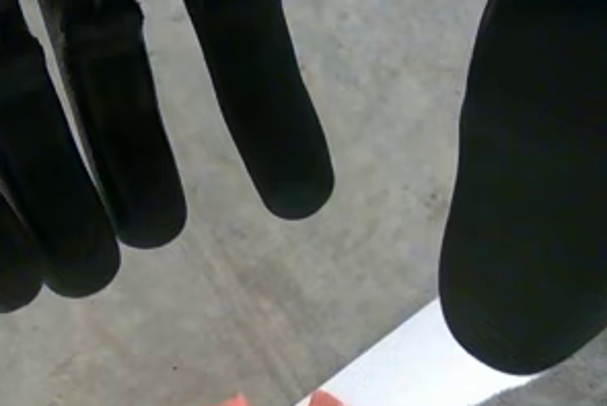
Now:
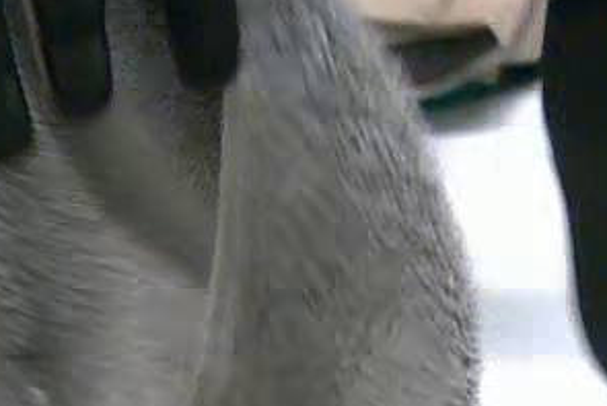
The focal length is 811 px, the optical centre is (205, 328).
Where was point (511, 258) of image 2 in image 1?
out of view
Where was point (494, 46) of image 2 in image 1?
out of view
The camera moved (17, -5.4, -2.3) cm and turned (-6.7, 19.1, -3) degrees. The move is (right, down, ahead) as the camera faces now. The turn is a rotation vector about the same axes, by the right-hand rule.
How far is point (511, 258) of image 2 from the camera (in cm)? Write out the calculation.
Same point in image 1: out of view, so can't triangulate
Estimated depth ≈ 40.6 cm
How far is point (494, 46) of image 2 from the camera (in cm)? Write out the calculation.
Same point in image 1: out of view, so can't triangulate
Estimated depth ≈ 47.2 cm
